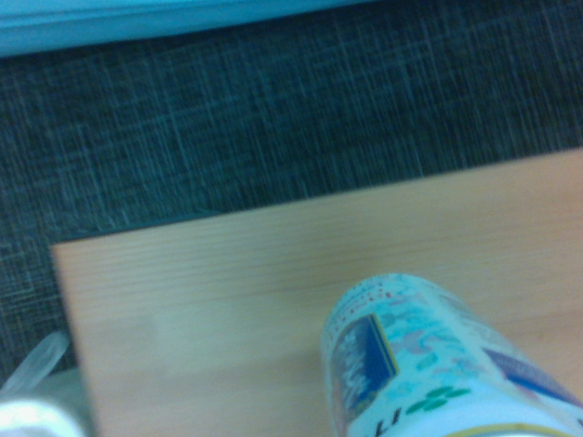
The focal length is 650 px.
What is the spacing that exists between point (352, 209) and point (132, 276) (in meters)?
0.10

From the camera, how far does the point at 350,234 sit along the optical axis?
0.976 ft

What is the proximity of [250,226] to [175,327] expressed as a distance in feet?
0.19

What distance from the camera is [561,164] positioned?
29.7cm

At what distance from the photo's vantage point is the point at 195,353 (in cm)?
29.9

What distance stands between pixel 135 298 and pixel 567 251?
0.20 m

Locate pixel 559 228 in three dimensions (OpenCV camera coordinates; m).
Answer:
(0.120, 0.005, 0.298)

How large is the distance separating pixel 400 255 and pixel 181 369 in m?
0.11

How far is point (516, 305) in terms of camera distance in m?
0.30

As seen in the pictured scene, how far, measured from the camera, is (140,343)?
0.977 ft

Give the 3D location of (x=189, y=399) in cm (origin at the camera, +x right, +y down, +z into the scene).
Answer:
(-4.6, 8.2, 29.9)

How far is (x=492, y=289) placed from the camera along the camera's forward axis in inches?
11.76

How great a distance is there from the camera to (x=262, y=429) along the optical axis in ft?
0.98

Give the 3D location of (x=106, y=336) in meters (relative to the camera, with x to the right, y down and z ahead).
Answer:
(-0.084, 0.054, 0.297)

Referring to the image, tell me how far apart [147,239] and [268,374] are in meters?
0.08

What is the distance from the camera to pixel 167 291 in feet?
0.97

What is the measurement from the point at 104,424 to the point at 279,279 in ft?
0.34

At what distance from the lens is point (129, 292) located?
0.974 ft
